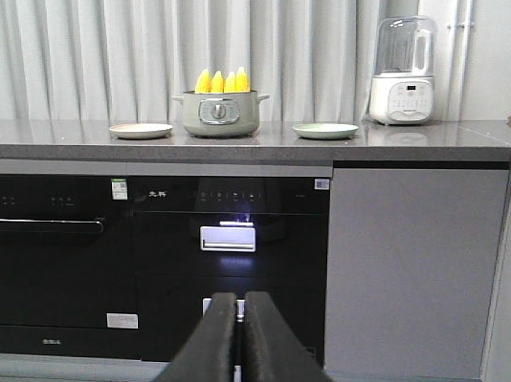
[request] Give me a length estimate for the white blender. Tell me briefly.
[reply] 1.2 feet or so.
